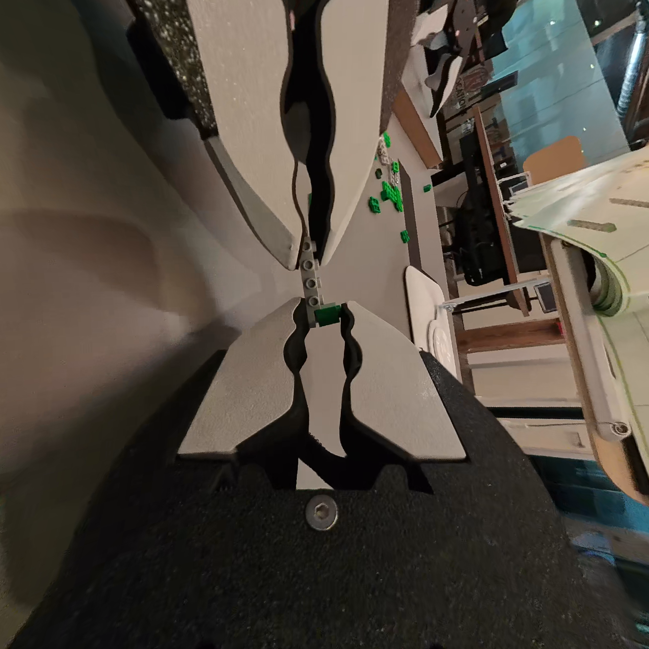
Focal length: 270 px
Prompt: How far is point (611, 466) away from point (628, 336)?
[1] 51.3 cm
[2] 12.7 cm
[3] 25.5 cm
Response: 2

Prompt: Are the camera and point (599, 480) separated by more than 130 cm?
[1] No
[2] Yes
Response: 2

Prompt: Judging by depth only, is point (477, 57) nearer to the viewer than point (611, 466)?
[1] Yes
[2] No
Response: 2

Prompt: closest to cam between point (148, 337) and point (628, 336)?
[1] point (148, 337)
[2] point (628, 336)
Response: 1

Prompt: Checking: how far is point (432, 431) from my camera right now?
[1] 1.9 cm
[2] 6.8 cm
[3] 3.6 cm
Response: 2

